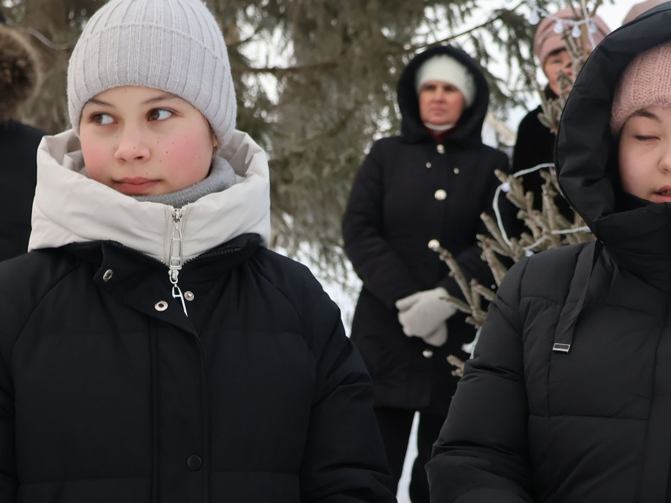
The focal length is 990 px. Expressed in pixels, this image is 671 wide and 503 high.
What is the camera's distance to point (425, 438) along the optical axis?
4488 mm

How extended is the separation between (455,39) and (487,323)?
500 centimetres

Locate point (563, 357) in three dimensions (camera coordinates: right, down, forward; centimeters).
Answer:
(43, 20, 183)

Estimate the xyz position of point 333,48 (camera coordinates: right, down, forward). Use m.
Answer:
(-0.01, -1.40, 6.86)

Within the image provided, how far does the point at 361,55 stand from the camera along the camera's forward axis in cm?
660

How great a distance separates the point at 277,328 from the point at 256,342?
0.18 feet

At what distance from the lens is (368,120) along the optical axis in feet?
22.5

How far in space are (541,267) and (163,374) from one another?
778 millimetres

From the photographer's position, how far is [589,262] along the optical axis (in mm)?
1966

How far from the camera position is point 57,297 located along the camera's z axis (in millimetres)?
1877

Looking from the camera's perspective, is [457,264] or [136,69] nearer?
[136,69]

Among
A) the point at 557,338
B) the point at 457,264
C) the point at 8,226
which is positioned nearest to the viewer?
the point at 557,338

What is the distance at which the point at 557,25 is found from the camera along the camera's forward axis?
2.94 metres

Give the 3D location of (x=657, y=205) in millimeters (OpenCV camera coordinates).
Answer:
(592, -85, 1792)

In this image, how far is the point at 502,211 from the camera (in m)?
4.12

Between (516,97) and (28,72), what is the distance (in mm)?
3880

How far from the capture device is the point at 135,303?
1.86 metres

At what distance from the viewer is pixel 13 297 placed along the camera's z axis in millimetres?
1854

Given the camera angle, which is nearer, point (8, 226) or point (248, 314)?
point (248, 314)

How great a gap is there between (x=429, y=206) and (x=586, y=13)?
4.99ft

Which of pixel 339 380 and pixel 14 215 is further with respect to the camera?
pixel 14 215

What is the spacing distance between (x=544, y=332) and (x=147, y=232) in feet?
2.56

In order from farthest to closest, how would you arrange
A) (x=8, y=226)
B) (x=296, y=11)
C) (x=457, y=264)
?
1. (x=296, y=11)
2. (x=457, y=264)
3. (x=8, y=226)
